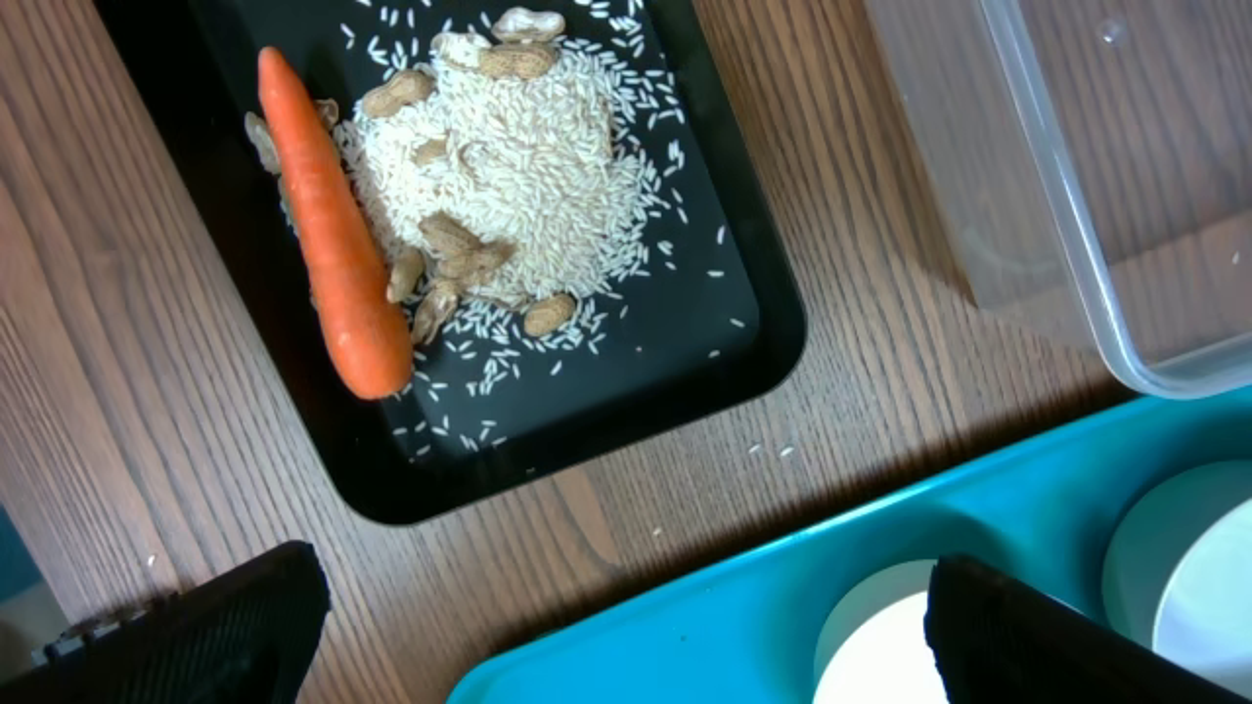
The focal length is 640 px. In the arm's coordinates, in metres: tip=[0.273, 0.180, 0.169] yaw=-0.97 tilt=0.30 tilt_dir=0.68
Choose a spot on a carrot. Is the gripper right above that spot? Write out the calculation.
Carrot: at (362, 321)
Going straight down, the gripper lands at: (635, 371)
Gap right in the image ≈ -0.103 m
Gap up in the image ≈ 0.023 m
Image right, in the arm's axes = (cos(yaw), sin(yaw)) = (cos(-0.97), sin(-0.97)) = (0.565, -0.825)
Image up, in the arm's axes = (-sin(yaw), cos(yaw)) = (0.825, 0.565)
Move = gap right × image right + gap up × image up = -0.103 × (0.565, -0.825) + 0.023 × (0.825, 0.565) = (-0.039, 0.098) m
Goal = tip + move = (0.273, 0.180) + (-0.039, 0.098) = (0.234, 0.278) m
Distance to move = √((-0.039)² + 0.098²) = 0.105 m
Lined up (within 0.02 m)? 0.105 ≥ 0.02, so no
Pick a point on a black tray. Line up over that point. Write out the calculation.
Black tray: at (636, 390)
Going straight down, the gripper lands at: (635, 371)
Gap right in the image ≈ 0.001 m
Gap up in the image ≈ -0.008 m
Image right, in the arm's axes = (cos(yaw), sin(yaw)) = (cos(-0.97), sin(-0.97)) = (0.565, -0.825)
Image up, in the arm's axes = (-sin(yaw), cos(yaw)) = (0.825, 0.565)
Move = gap right × image right + gap up × image up = 0.001 × (0.565, -0.825) + (-0.008) × (0.825, 0.565) = (-0.006, -0.005) m
Goal = tip + move = (0.273, 0.180) + (-0.006, -0.005) = (0.267, 0.175) m
Distance to move = √((-0.006)² + (-0.005)²) = 0.008 m
Lined up before the move (within 0.02 m)? 0.008 < 0.02, so yes
